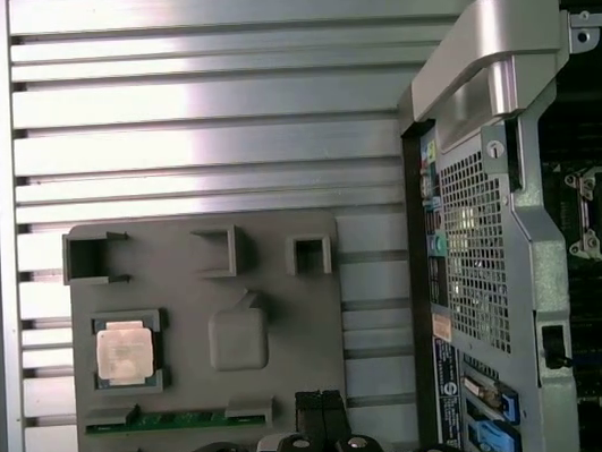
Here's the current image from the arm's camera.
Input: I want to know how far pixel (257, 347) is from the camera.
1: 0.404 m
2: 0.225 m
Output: 2
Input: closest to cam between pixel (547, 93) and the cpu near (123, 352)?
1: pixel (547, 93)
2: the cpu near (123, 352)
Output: 1
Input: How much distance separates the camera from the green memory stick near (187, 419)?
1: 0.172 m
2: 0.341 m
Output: 2
